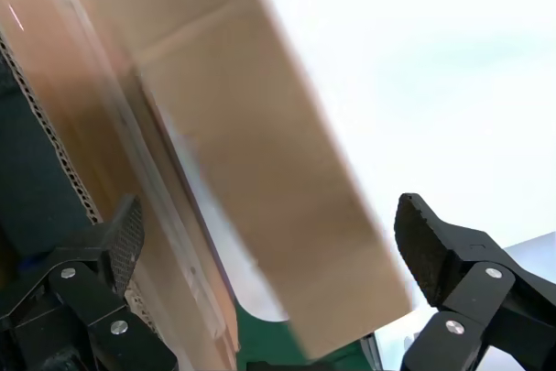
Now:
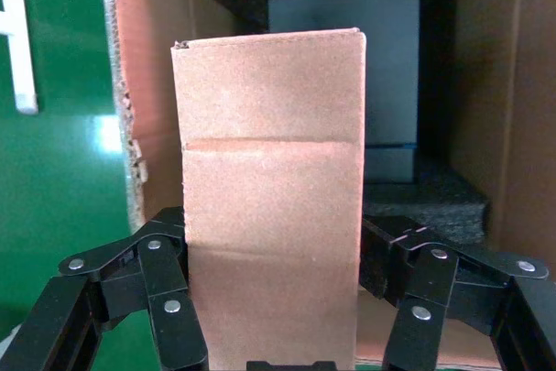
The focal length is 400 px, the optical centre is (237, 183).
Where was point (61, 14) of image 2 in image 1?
out of view
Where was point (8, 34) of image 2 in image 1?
out of view
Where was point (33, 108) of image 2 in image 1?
out of view
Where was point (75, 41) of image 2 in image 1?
out of view
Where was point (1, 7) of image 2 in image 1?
out of view
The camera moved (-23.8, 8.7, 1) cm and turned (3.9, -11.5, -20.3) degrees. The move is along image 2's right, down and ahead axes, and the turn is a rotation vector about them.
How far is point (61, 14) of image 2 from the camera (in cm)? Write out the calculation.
Same point in image 1: out of view, so can't triangulate
Depth by eye ~ 114.1 cm
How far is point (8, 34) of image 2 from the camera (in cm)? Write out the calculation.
Same point in image 1: out of view, so can't triangulate
Depth by eye ~ 116.0 cm
